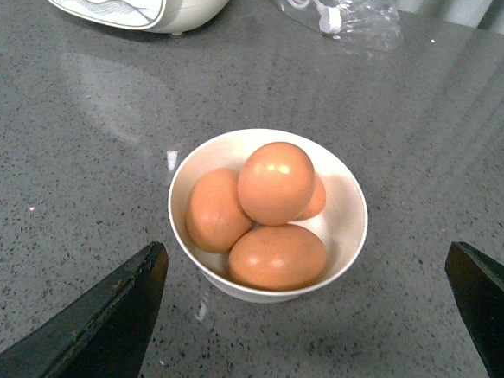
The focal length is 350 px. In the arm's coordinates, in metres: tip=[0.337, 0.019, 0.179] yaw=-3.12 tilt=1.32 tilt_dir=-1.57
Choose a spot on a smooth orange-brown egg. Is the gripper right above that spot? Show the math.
Smooth orange-brown egg: at (277, 174)
Where the gripper would land: (256, 374)
Gap right in the picture ≈ -0.001 m
Gap up in the picture ≈ 0.069 m
Picture right, in the arm's axes = (cos(yaw), sin(yaw)) = (cos(-3.12), sin(-3.12)) = (-1.000, -0.022)
Picture up, in the arm's axes = (-sin(yaw), cos(yaw)) = (0.022, -1.000)
Move = gap right · picture right + gap up · picture up = -0.001 · (-1.000, -0.022) + 0.069 · (0.022, -1.000) = (0.003, -0.069) m
Target = tip + move = (0.337, 0.019) + (0.003, -0.069) = (0.340, -0.050) m
Distance to move = √(0.003² + (-0.069)²) = 0.069 m
Lined up (within 0.02 m)? 0.069 ≥ 0.02, so no
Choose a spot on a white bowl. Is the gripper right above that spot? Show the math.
White bowl: at (341, 226)
Where the gripper would land: (256, 374)
Gap right in the picture ≈ 0.050 m
Gap up in the picture ≈ 0.084 m
Picture right, in the arm's axes = (cos(yaw), sin(yaw)) = (cos(-3.12), sin(-3.12)) = (-1.000, -0.022)
Picture up, in the arm's axes = (-sin(yaw), cos(yaw)) = (0.022, -1.000)
Move = gap right · picture right + gap up · picture up = 0.050 · (-1.000, -0.022) + 0.084 · (0.022, -1.000) = (-0.048, -0.085) m
Target = tip + move = (0.337, 0.019) + (-0.048, -0.085) = (0.289, -0.066) m
Distance to move = √((-0.048)² + (-0.085)²) = 0.098 m
Lined up (within 0.02 m)? 0.098 ≥ 0.02, so no
